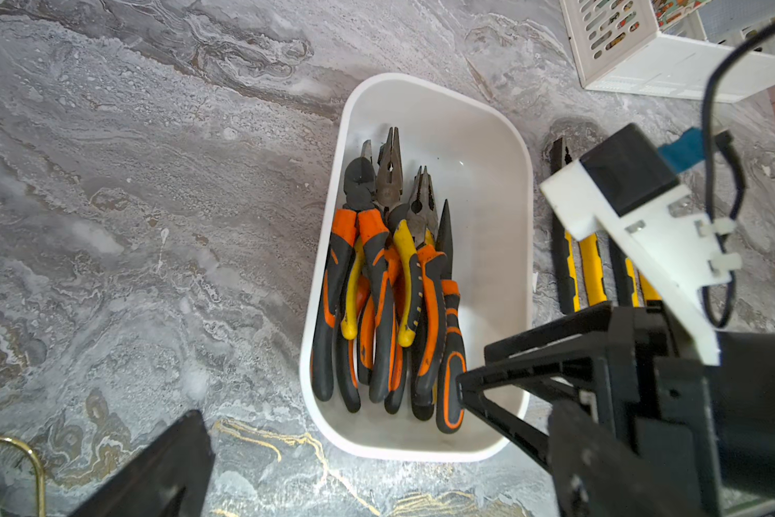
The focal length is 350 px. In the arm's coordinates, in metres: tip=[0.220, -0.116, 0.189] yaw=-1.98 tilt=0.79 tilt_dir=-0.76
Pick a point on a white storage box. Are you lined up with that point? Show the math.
White storage box: at (458, 138)
Spot straight below the gripper: (313, 368)
Error right in the image ~ 0.124 m
Error up in the image ~ 0.169 m
Image right, in the arm's axes = (cos(yaw), sin(yaw)) = (cos(-1.98), sin(-1.98)) = (-0.398, -0.917)
Image up, in the arm's axes = (-sin(yaw), cos(yaw)) = (0.917, -0.398)
Move = error right * image right + error up * image up = 0.124 * (-0.398, -0.917) + 0.169 * (0.917, -0.398) = (0.106, -0.181) m
Goal = tip + move = (0.220, -0.116) + (0.106, -0.181) = (0.326, -0.297) m
Length of the move = sqrt(0.106**2 + (-0.181)**2) = 0.210 m
Lined up (within 0.02 m)? 0.210 >= 0.02, so no
